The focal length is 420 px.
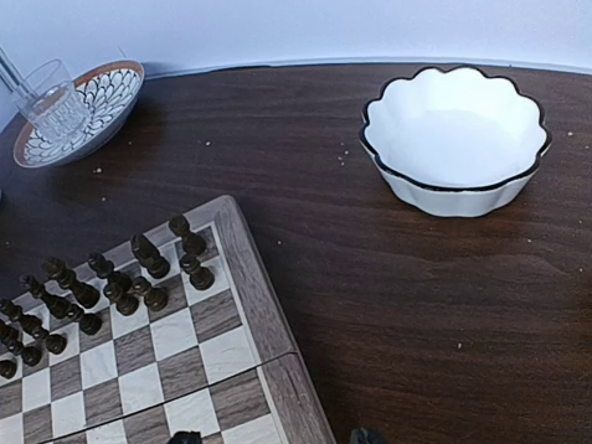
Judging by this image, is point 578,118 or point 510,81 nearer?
point 510,81

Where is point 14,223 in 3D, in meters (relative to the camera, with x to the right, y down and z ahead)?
(-0.338, 0.002, 0.428)

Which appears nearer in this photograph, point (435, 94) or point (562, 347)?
point (562, 347)

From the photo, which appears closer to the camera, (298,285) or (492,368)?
(492,368)

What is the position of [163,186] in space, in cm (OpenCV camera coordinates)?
(-12.7, -3.4, 38.9)

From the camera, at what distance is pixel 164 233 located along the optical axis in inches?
12.40

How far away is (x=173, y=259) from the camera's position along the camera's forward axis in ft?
0.971

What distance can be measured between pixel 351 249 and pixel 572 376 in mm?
171

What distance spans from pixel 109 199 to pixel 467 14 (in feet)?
1.361

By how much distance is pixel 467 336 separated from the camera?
0.770 feet

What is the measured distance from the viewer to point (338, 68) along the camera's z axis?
43.9 cm

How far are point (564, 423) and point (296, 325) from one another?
0.587 ft

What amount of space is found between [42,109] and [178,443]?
493 mm

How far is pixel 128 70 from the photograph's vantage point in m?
0.518

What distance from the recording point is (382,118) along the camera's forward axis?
322mm

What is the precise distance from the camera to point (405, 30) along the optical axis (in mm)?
415

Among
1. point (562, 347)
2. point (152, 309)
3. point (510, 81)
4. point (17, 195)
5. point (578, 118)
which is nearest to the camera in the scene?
point (562, 347)

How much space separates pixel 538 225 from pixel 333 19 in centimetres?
30.9

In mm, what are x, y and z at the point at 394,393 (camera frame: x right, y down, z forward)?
(58, 99, 226)

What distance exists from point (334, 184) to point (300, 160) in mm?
44

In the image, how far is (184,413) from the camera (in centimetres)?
22.1

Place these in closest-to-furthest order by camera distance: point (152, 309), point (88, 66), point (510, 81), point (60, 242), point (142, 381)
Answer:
point (142, 381) < point (152, 309) < point (510, 81) < point (60, 242) < point (88, 66)

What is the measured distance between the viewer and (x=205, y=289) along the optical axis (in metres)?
0.272
